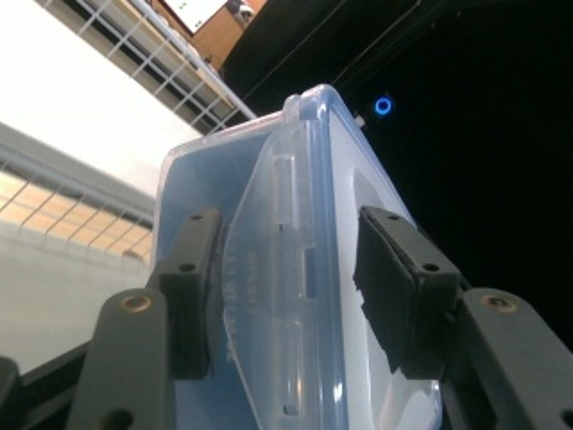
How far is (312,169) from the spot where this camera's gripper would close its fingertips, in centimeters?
2.7

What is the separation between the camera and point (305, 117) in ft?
0.34

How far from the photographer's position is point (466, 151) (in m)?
1.29

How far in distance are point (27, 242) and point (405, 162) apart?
1.24 meters

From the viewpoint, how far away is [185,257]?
77mm

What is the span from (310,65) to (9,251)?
1.26 m

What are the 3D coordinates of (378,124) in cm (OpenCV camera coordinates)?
(33.3, -33.1, 145.6)

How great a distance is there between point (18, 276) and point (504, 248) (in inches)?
47.95

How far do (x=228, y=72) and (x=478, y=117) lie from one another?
125.4cm

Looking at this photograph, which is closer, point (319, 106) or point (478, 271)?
point (319, 106)

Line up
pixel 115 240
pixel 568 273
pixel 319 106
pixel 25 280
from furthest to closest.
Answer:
pixel 568 273, pixel 115 240, pixel 25 280, pixel 319 106

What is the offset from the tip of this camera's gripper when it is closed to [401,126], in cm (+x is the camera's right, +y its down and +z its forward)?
(40.5, -32.1, 130.0)

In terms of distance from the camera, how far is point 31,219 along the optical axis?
0.37m

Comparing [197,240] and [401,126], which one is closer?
[197,240]

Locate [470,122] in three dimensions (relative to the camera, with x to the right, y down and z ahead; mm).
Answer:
(589, -298, 1307)

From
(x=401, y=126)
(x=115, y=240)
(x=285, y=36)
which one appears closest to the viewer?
(x=115, y=240)

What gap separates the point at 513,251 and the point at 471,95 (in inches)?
20.55

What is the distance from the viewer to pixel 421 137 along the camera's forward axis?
1.37 meters

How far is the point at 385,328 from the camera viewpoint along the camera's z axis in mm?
87

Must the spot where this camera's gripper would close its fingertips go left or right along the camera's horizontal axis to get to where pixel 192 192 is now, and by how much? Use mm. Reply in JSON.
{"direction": "left", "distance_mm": 39}

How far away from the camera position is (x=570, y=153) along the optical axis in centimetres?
115.0

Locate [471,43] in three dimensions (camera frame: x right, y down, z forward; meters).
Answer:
(0.621, -0.577, 1.362)

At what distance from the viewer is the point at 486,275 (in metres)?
1.18

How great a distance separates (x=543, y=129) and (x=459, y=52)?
390mm

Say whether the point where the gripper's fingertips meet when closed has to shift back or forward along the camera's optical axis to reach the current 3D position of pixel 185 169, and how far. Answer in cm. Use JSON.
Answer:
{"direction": "forward", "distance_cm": 4.8}

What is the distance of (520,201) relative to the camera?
46.72 inches

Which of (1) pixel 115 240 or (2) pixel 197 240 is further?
(1) pixel 115 240
